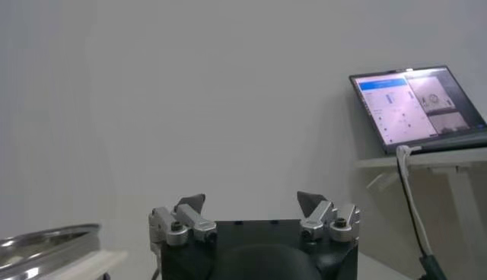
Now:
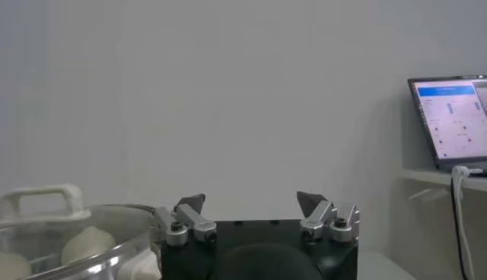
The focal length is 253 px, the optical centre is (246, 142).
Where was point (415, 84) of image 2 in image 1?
[356, 80]
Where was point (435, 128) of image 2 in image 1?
[379, 118]
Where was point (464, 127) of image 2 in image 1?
[403, 114]
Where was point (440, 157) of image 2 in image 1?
[386, 143]
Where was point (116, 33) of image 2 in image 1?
[53, 47]
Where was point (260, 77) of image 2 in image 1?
[210, 83]
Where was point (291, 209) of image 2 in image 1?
[255, 213]
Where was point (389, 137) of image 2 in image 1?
[340, 131]
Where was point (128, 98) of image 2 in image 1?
[70, 114]
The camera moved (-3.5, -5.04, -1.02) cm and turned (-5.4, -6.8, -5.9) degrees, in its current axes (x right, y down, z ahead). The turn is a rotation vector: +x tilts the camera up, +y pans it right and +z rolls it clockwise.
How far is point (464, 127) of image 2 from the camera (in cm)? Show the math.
In image 1: (403, 114)
Lens distortion: small
Corrected for the turn = (403, 114) rotated by (5.4, 6.8, 5.9) degrees = (454, 106)
Parallax in y = 106 - 127 = -21 px
Pixels from centre = 106 - 142 = -36 px
Depth = (focal length × move down - pixels from centre × move ahead) / parallax = (253 × (-5.04) - (-36) × (-1.02)) / (-21) = (-1275.12 - 36.72) / (-21) = -1311.84 / (-21) = 62.5 cm
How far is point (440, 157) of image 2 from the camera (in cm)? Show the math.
In image 1: (386, 143)
Lens distortion: small
Corrected for the turn = (386, 143) rotated by (5.4, 6.8, 5.9) degrees = (429, 135)
Parallax in y = 135 - 157 = -22 px
Pixels from centre = 135 - 142 = -7 px
Depth = (focal length × move down - pixels from centre × move ahead) / parallax = (253 × (-5.04) - (-7) × (-1.02)) / (-22) = (-1275.12 - 7.14) / (-22) = -1282.26 / (-22) = 58.3 cm
